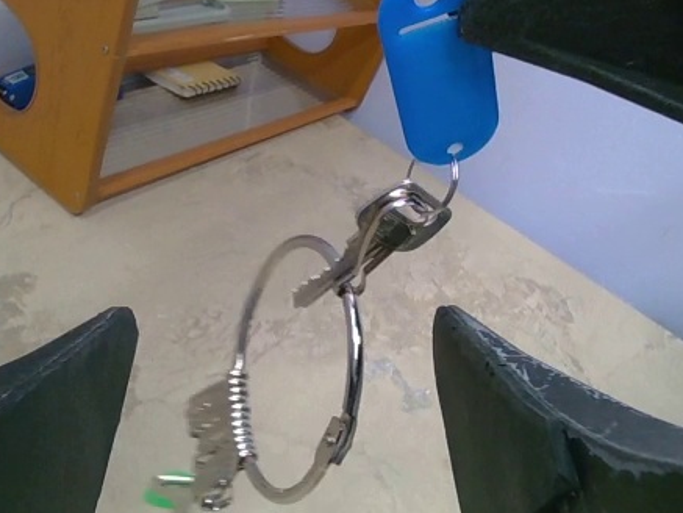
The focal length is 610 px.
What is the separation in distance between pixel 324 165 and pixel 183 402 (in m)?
0.379

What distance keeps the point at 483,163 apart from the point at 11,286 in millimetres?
600

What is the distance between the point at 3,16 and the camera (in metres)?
0.536

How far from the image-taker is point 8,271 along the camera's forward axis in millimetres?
437

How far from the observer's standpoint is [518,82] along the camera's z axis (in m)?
0.760

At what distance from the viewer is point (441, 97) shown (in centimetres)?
12.9

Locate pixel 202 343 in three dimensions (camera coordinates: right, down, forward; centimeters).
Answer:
(-10.5, 6.5, 45.9)

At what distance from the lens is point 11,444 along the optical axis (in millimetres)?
85

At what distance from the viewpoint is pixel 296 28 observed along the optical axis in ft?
2.004

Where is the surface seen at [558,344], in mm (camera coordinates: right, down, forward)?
(218, 88, 627)

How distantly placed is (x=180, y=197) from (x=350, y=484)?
30.5 cm

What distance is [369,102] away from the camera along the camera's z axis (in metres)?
0.867

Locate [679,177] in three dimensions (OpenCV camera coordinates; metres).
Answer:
(0.391, -0.092, 0.712)

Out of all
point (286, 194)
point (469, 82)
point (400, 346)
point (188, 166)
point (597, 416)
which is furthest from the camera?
point (286, 194)

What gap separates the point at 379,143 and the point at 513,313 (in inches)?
12.01

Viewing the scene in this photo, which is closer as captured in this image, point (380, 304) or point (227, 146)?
point (380, 304)

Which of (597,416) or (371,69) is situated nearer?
(597,416)

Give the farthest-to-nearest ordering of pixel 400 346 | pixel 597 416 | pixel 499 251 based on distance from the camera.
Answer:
1. pixel 499 251
2. pixel 400 346
3. pixel 597 416

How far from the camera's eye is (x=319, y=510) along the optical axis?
0.397m

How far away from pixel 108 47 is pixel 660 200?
24.95 inches

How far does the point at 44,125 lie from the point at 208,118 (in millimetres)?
246

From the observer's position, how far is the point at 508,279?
2.248ft

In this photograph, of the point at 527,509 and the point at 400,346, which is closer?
the point at 527,509
